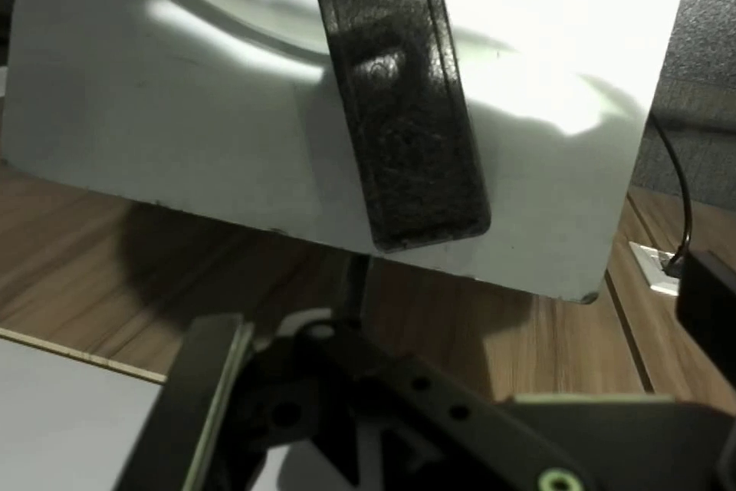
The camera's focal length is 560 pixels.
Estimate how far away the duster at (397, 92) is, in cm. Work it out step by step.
Real size ≈ 4.7 cm
Edge pixels: (342, 104), (459, 79)
Apparent size = √((459 - 342)² + (104 - 79)²) = 120 px
Depth = focal length × real size / apparent size = 560 × 4.7 / 120 = 21.9 cm
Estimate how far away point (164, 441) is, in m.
0.083
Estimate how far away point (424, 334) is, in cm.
51.2
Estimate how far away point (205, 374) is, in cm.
9.8
